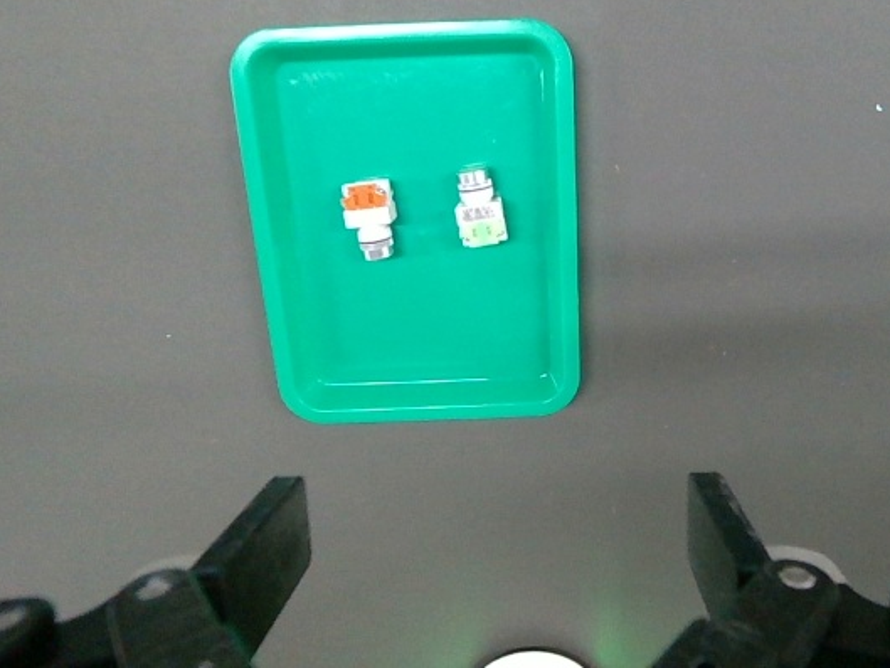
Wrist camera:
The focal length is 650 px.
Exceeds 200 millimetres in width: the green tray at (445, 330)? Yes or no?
Yes
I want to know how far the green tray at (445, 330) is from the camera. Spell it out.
Five hundred eighty-five millimetres
